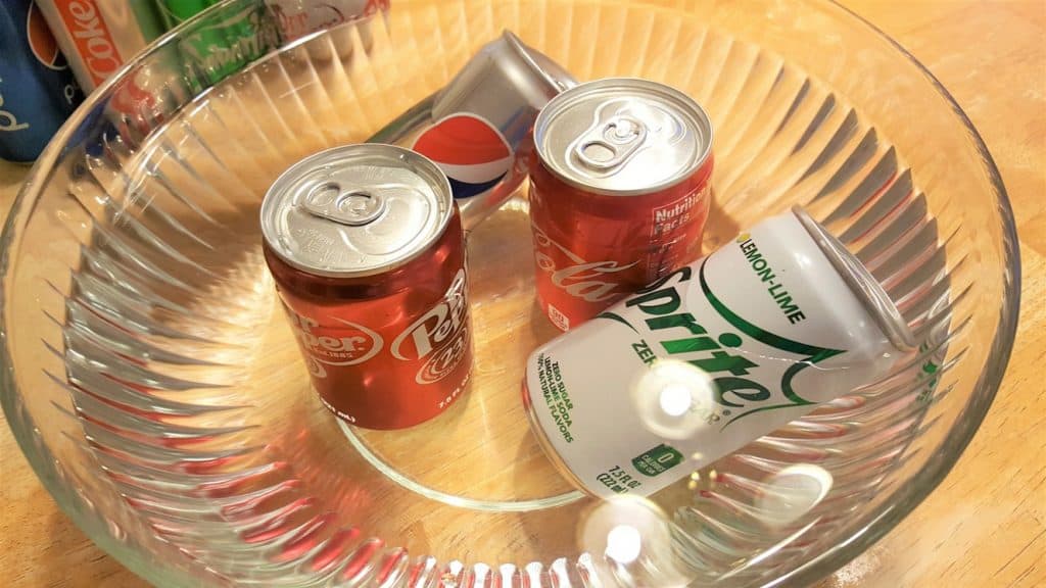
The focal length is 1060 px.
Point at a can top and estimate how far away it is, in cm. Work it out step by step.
Pixel: (355, 210)
Edge pixels: (262, 225), (449, 194)
Span in pixels = √((449 - 262)² + (225 - 194)²) = 190 px
Real span ≈ 5.0 cm
Depth = focal length × real span / span in pixels = 1060 × 5.0 / 190 = 27.9 cm
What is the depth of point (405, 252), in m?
0.27
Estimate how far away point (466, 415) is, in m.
0.33
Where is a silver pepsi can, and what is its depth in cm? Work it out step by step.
Pixel: (483, 123)
Edge pixels: (447, 177), (535, 51)
Span in pixels = √((535 - 447)² + (177 - 51)²) = 154 px
Real span ≈ 4.9 cm
Depth = focal length × real span / span in pixels = 1060 × 4.9 / 154 = 33.7 cm
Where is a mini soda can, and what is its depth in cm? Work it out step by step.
Pixel: (711, 358)
Edge pixels: (538, 436), (877, 283)
Span in pixels = √((877 - 538)² + (436 - 283)²) = 372 px
Real span ≈ 9.6 cm
Depth = focal length × real span / span in pixels = 1060 × 9.6 / 372 = 27.4 cm
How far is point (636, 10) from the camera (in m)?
0.40
